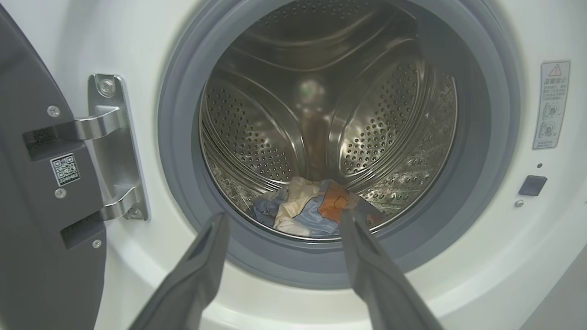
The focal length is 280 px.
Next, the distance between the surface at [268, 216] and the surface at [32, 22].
0.356 meters.
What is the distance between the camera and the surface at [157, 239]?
0.277 meters.
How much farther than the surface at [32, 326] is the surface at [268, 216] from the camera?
0.276 meters.
